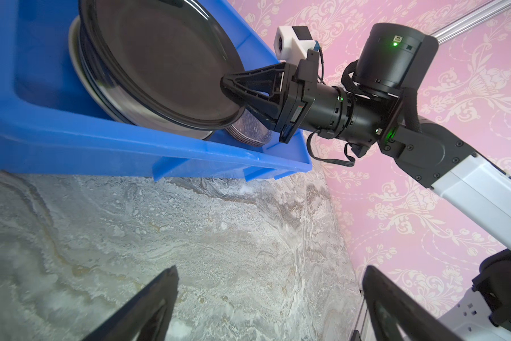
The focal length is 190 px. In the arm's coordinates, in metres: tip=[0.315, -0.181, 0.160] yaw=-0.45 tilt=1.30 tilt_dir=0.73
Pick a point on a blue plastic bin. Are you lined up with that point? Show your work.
Blue plastic bin: at (59, 135)
Where the gripper would land if lowered vertically: (131, 293)
Error right in the image ≈ -0.092 m
Error up in the image ≈ 0.046 m
Image right, in the arm's axes = (cos(yaw), sin(yaw)) = (cos(-0.45), sin(-0.45)) = (0.900, -0.435)
Image up, in the arm's axes = (-sin(yaw), cos(yaw)) = (0.435, 0.900)
Move = error right · image right + error up · image up = -0.092 · (0.900, -0.435) + 0.046 · (0.435, 0.900) = (-0.063, 0.081) m
New position = tip + move = (0.315, -0.181) + (-0.063, 0.081) = (0.252, -0.100) m
Distance to move = √((-0.063)² + 0.081²) = 0.103 m
Lined up (within 0.02 m)? 0.103 ≥ 0.02, so no
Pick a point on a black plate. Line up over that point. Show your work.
Black plate: at (165, 49)
Where the gripper would land if lowered vertically: (131, 293)
Error right in the image ≈ -0.075 m, after correcting for the viewing angle (in raw pixels, the point is right of the landing spot)
Error up in the image ≈ 0.186 m
Image right, in the arm's axes = (cos(yaw), sin(yaw)) = (cos(-0.45), sin(-0.45)) = (0.900, -0.435)
Image up, in the arm's axes = (-sin(yaw), cos(yaw)) = (0.435, 0.900)
Move = error right · image right + error up · image up = -0.075 · (0.900, -0.435) + 0.186 · (0.435, 0.900) = (0.013, 0.200) m
New position = tip + move = (0.315, -0.181) + (0.013, 0.200) = (0.328, 0.019) m
Distance to move = √(0.013² + 0.200²) = 0.200 m
Lined up already (within 0.02 m)? 0.200 ≥ 0.02, so no
